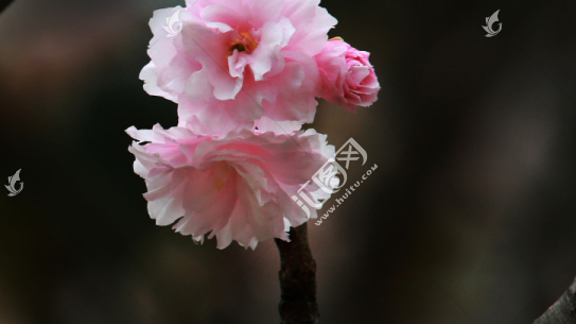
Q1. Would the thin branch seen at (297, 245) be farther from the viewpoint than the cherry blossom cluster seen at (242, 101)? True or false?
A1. True.

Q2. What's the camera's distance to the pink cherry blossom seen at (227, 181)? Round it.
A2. 25 centimetres.

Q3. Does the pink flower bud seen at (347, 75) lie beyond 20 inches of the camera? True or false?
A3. False.

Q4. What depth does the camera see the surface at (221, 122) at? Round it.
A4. 24 centimetres.

